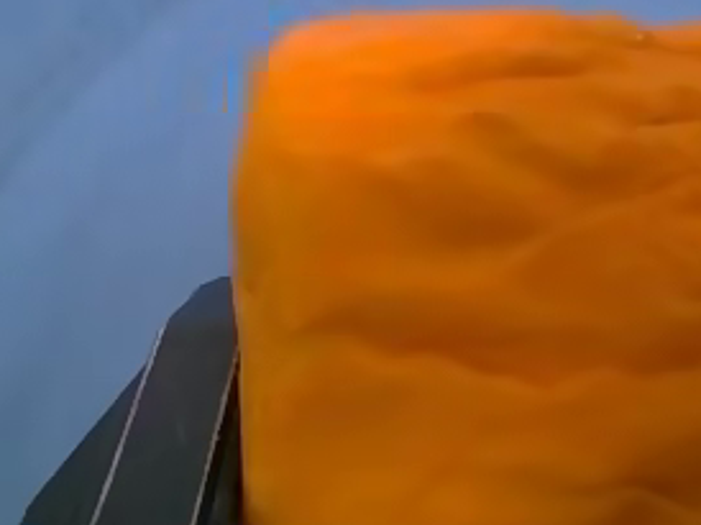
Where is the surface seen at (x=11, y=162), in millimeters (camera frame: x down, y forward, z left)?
(-16, 161, 53)

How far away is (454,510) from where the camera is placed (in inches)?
2.37

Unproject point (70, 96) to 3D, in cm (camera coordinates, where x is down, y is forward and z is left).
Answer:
(-2.7, 16.6, 4.6)

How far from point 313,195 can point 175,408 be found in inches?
0.71

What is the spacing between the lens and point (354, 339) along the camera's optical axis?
6.3cm

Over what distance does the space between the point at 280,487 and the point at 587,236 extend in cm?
2.5

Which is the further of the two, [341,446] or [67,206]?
[67,206]

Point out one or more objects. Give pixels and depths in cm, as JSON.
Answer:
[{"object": "orange fruit", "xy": [594, 367], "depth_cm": 6.2}]

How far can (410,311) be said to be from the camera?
2.48 inches

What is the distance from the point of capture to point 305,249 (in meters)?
0.064

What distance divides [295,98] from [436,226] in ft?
0.044

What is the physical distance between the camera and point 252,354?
66 millimetres

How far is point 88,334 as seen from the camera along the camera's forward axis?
0.462 feet

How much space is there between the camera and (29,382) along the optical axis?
0.455 feet

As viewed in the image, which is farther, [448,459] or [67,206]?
[67,206]

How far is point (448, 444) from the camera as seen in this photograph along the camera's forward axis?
61 mm

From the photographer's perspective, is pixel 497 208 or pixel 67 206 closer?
pixel 497 208
